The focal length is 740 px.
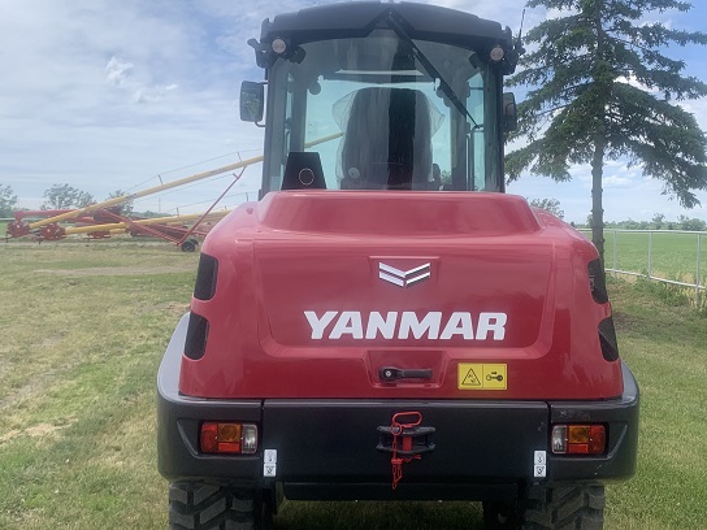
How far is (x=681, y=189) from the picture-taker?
1391 centimetres

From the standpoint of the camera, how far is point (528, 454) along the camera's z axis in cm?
268

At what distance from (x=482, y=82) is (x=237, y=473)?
2519mm

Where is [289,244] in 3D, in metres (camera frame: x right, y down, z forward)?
(-0.23, -0.07, 2.73)

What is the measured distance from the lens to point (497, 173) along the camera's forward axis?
4.19m

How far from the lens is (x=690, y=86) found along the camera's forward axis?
13.6 meters

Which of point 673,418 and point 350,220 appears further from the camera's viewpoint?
point 673,418

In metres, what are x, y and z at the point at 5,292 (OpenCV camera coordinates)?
(-7.06, 0.57, 15.51)

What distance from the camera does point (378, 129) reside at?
3951 mm

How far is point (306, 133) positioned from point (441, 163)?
0.77 meters

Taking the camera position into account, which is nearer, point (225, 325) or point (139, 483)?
point (225, 325)

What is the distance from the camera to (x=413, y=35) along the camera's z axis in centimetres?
390

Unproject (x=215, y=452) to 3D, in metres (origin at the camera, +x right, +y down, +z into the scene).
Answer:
(-0.50, 0.68, 2.72)

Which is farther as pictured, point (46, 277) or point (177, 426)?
point (46, 277)

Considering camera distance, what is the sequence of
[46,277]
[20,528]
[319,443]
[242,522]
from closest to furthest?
1. [319,443]
2. [242,522]
3. [20,528]
4. [46,277]

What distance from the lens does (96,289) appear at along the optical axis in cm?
1652

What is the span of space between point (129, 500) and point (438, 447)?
2.47 metres

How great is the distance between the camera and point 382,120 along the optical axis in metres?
3.94

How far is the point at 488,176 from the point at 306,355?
1.96 m

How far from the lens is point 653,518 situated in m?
4.11

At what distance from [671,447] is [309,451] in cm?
392

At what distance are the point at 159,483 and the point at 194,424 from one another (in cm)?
222

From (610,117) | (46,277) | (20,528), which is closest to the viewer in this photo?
(20,528)
